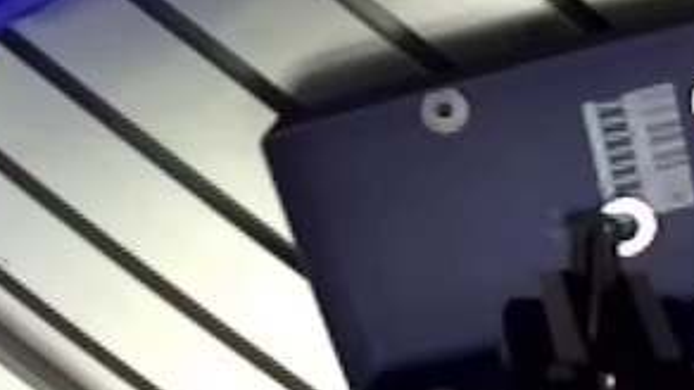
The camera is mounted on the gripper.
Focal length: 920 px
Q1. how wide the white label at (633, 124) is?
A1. 3.7 cm

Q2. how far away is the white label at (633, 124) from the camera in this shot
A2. 34.2 cm

